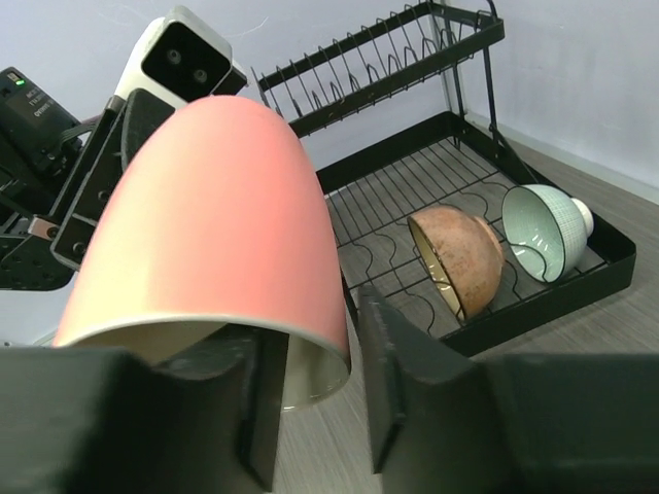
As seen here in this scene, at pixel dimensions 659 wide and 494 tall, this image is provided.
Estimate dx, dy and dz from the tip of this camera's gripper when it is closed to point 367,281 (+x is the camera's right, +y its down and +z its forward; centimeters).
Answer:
(5.2, 3.0, 40.3)

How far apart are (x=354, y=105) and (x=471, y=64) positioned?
413mm

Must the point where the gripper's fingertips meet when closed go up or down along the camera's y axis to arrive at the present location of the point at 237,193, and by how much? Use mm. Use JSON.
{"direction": "up", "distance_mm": 32}

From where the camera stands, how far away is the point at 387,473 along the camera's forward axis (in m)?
0.08

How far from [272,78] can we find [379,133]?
29.0 centimetres

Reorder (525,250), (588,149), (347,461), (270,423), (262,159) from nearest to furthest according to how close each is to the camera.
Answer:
(270,423) → (262,159) → (347,461) → (525,250) → (588,149)

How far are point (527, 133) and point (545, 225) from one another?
0.29 m

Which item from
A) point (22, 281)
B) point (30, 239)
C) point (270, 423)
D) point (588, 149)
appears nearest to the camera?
point (270, 423)

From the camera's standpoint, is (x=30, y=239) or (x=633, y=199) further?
(x=633, y=199)

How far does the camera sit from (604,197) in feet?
1.69

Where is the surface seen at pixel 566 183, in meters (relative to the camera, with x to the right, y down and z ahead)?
(0.327, -0.087, 0.554)

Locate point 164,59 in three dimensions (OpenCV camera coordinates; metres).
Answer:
(-0.096, -0.108, 0.230)

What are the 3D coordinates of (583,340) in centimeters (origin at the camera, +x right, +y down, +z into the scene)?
(25.4, 9.4, 40.1)

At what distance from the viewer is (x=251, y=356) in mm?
81

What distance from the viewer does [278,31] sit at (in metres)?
0.64

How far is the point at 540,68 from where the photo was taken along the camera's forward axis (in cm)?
58.5

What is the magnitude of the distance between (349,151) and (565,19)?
1.325 ft

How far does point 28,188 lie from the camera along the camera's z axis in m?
0.26

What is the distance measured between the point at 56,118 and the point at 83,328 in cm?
23.4

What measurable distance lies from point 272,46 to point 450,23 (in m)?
0.28

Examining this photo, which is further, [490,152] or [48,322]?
[48,322]

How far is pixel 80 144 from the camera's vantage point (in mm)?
267

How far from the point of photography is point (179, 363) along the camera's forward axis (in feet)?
0.24

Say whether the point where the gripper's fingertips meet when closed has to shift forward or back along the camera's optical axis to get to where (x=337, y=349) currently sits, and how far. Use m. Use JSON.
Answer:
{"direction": "back", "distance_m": 0.041}

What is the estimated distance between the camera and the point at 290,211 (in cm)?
11.8

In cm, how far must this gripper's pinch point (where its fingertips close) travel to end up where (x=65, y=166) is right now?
21.7

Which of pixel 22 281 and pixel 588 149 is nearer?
pixel 22 281
